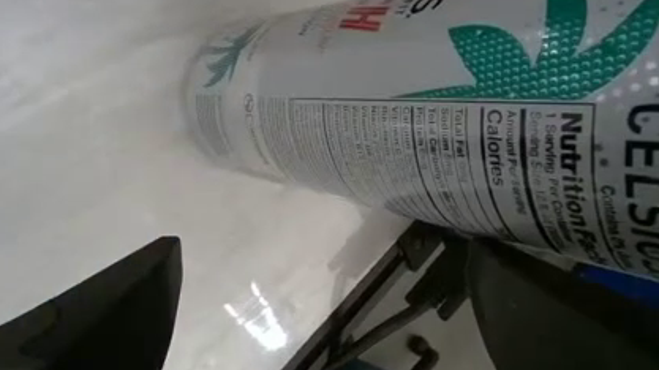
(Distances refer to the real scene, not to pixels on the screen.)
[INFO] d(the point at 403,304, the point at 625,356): 191 mm.
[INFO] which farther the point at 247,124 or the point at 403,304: The point at 403,304.
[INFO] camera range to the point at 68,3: 147 mm.
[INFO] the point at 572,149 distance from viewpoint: 78 mm.
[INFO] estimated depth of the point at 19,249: 149 mm.
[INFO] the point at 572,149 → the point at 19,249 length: 151 mm.
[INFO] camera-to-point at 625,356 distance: 69 mm.
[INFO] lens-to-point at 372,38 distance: 108 mm.
